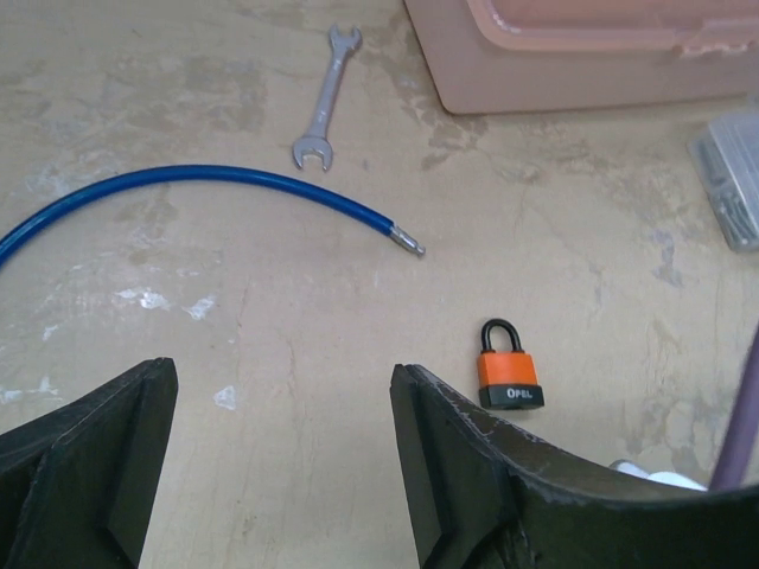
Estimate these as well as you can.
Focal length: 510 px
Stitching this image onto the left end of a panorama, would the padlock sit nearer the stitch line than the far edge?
yes
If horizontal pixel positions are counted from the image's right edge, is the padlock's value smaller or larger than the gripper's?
smaller
